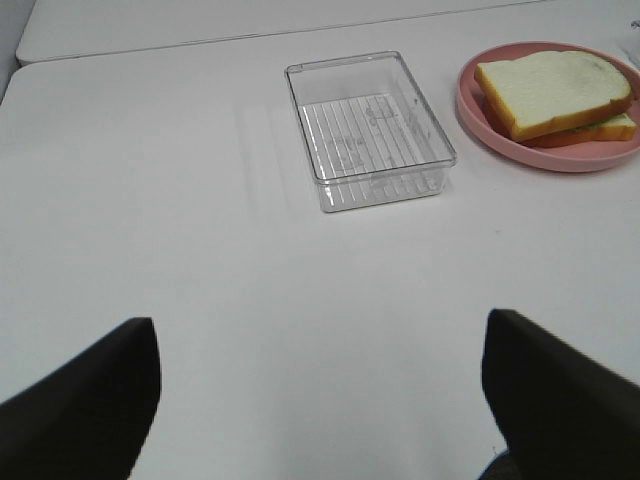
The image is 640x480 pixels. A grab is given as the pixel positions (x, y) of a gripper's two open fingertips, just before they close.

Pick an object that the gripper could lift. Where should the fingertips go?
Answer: [[393, 120], [437, 110]]

